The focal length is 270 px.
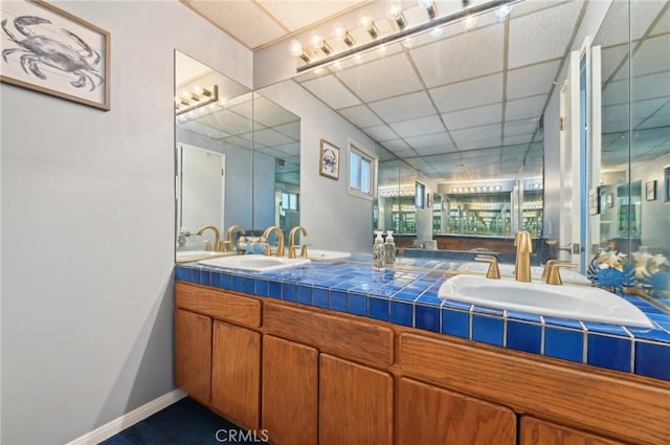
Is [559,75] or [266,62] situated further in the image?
[266,62]

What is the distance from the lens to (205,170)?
1912mm

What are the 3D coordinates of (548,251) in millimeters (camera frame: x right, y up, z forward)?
(968, -133, 1235)

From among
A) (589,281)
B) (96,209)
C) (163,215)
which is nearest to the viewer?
(589,281)

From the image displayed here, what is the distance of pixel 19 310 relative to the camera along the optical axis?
43.7 inches

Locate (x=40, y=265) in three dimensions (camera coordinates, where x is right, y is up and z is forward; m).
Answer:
(-1.26, -0.18, 1.16)

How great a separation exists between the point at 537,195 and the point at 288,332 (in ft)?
4.23

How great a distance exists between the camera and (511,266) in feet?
4.16

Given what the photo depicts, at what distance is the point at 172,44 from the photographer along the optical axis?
1624 millimetres

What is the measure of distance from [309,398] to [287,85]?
6.50 feet

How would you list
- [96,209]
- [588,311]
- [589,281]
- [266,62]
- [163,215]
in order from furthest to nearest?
[266,62]
[163,215]
[96,209]
[589,281]
[588,311]

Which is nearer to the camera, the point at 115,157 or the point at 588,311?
the point at 588,311

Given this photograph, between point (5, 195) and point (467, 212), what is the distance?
6.55 feet

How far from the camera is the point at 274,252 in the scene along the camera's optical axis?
2.09 metres

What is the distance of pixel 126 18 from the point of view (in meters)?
1.40

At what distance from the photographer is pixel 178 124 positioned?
168 cm

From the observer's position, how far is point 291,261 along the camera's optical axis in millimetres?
1758

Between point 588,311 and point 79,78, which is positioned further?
point 79,78

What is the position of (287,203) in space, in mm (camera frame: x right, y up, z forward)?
(-367, 145, 2092)

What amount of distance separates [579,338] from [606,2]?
1.29m

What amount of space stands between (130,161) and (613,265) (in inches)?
85.9

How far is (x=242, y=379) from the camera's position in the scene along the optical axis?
129 cm

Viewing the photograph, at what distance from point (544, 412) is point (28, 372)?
1868 mm
